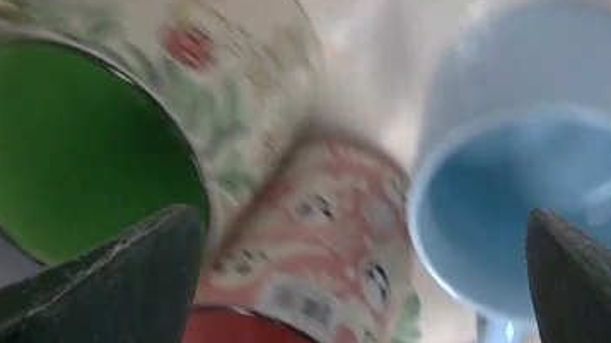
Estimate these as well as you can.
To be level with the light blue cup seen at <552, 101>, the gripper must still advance 56 mm.
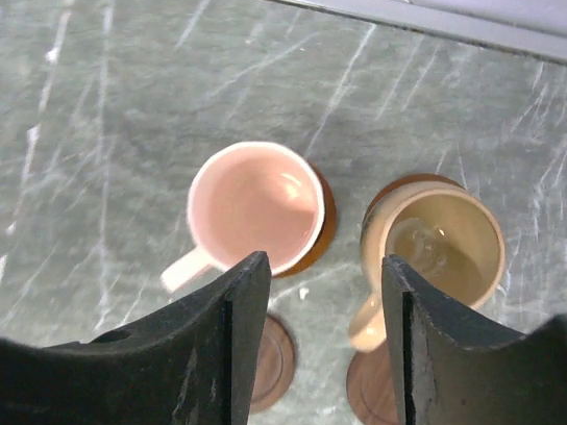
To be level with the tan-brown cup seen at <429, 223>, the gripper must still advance 125 mm.
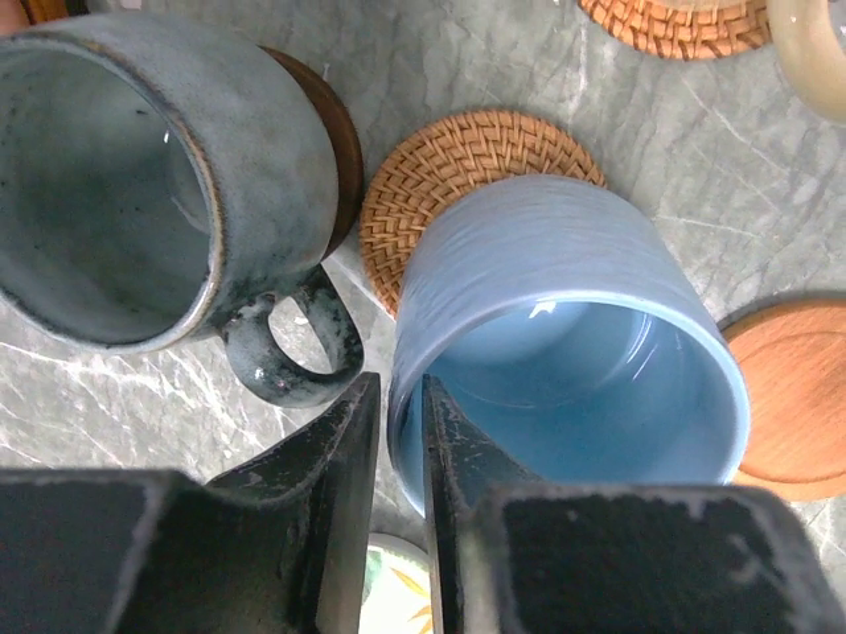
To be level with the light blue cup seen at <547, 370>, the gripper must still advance 39 mm.
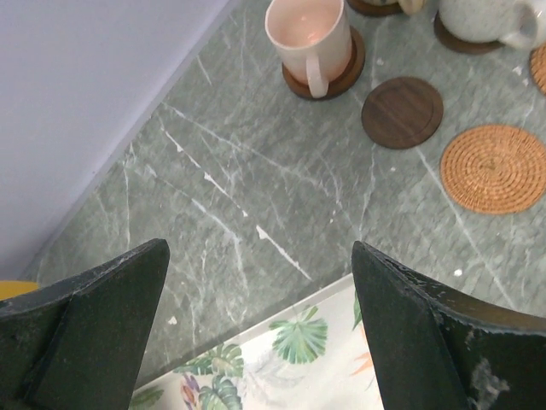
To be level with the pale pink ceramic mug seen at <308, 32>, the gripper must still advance 359 mm.
